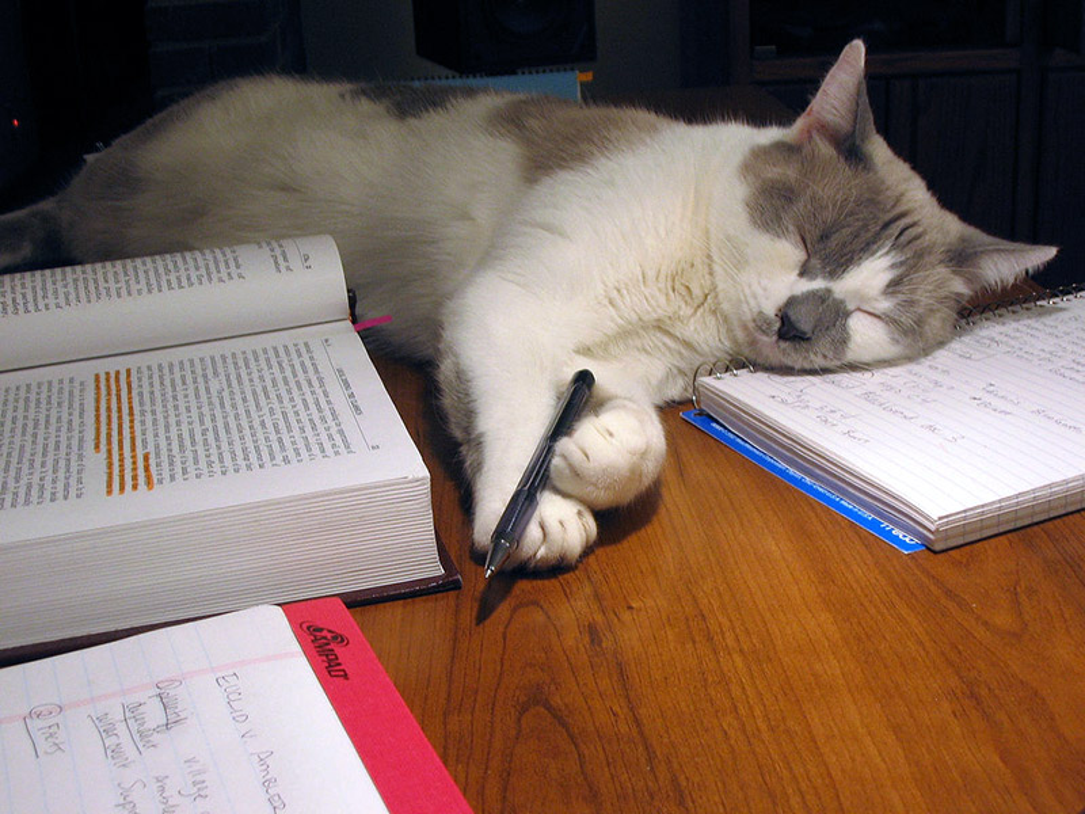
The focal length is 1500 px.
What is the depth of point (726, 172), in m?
1.164
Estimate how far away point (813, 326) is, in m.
1.055
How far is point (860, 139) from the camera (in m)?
1.137
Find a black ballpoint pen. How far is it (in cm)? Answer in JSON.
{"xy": [537, 474], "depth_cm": 87.2}
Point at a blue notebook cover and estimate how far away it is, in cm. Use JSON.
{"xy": [804, 483], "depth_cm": 93.8}
